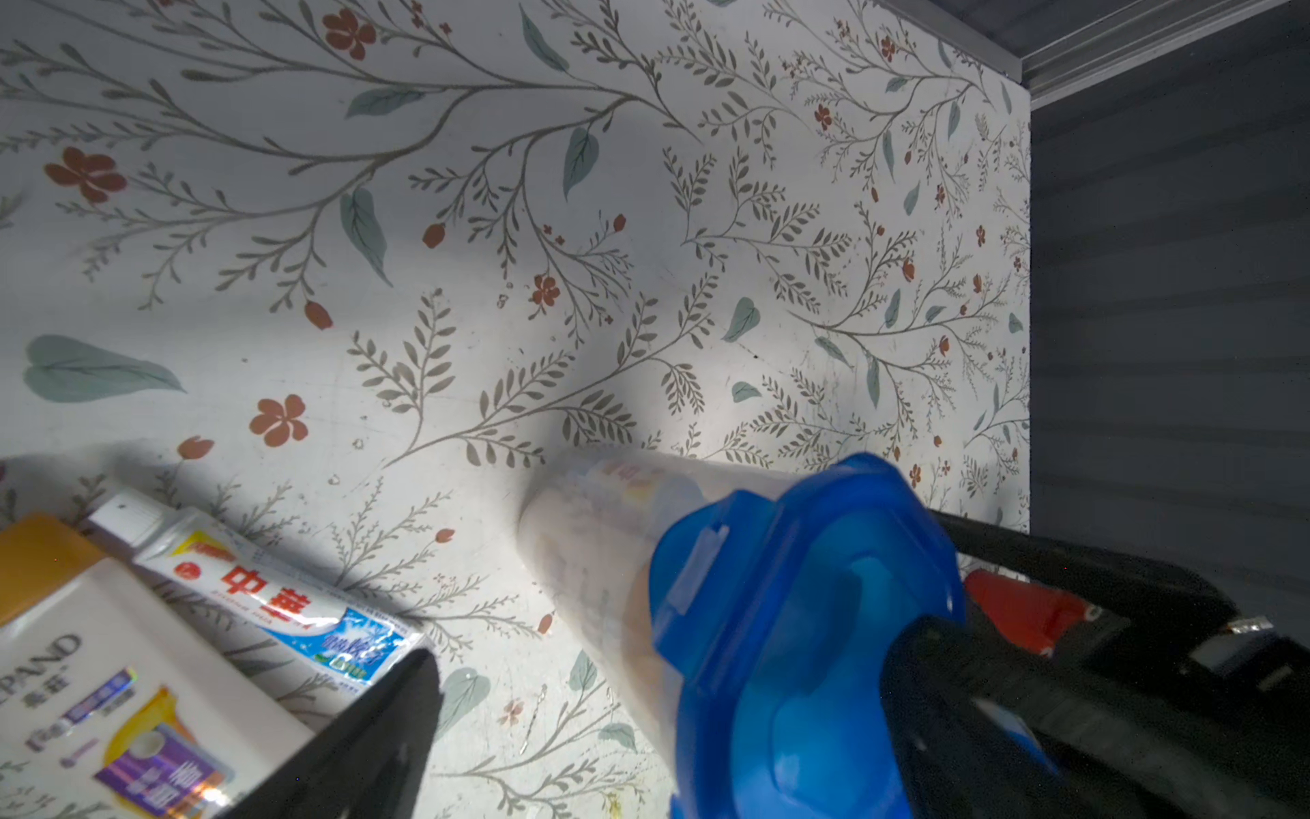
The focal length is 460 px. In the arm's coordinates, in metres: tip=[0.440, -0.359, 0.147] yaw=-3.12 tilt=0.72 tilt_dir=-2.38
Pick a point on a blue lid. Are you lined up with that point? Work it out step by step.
Blue lid: at (789, 587)
Going straight down, the gripper lands at: (652, 669)
Error right in the picture ≈ 0.014 m
Error up in the picture ≈ 0.020 m
Picture right, in the arm's axes = (cos(yaw), sin(yaw)) = (cos(-3.12), sin(-3.12)) = (-1.000, -0.022)
Picture up, in the arm's axes = (-sin(yaw), cos(yaw)) = (0.022, -1.000)
Move = error right * picture right + error up * picture up = 0.014 * (-1.000, -0.022) + 0.020 * (0.022, -1.000) = (-0.014, -0.020) m
Goal = tip + move = (0.440, -0.359) + (-0.014, -0.020) = (0.426, -0.379) m
Distance to move = sqrt((-0.014)^2 + (-0.020)^2) = 0.024 m
Lined up (within 0.02 m)? 0.024 >= 0.02, so no
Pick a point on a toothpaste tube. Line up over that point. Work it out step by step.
Toothpaste tube: at (352, 641)
Going straight down, the gripper lands at: (652, 669)
Error right in the picture ≈ -0.054 m
Error up in the picture ≈ -0.028 m (measured parallel to the ground, though from here the point appears above the landing spot)
Picture right, in the arm's axes = (cos(yaw), sin(yaw)) = (cos(-3.12), sin(-3.12)) = (-1.000, -0.022)
Picture up, in the arm's axes = (-sin(yaw), cos(yaw)) = (0.022, -1.000)
Move = error right * picture right + error up * picture up = -0.054 * (-1.000, -0.022) + (-0.028) * (0.022, -1.000) = (0.053, 0.029) m
Goal = tip + move = (0.440, -0.359) + (0.053, 0.029) = (0.493, -0.330) m
Distance to move = sqrt(0.053^2 + 0.029^2) = 0.060 m
Already lined up (within 0.02 m)? 0.060 >= 0.02, so no
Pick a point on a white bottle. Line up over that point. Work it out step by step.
White bottle: at (138, 726)
Going straight down, the gripper lands at: (652, 669)
Error right in the picture ≈ -0.103 m
Error up in the picture ≈ -0.031 m
Picture right, in the arm's axes = (cos(yaw), sin(yaw)) = (cos(-3.12), sin(-3.12)) = (-1.000, -0.022)
Picture up, in the arm's axes = (-sin(yaw), cos(yaw)) = (0.022, -1.000)
Move = error right * picture right + error up * picture up = -0.103 * (-1.000, -0.022) + (-0.031) * (0.022, -1.000) = (0.102, 0.033) m
Goal = tip + move = (0.440, -0.359) + (0.102, 0.033) = (0.542, -0.326) m
Distance to move = sqrt(0.102^2 + 0.033^2) = 0.107 m
Already lined up (within 0.02 m)? 0.107 >= 0.02, so no
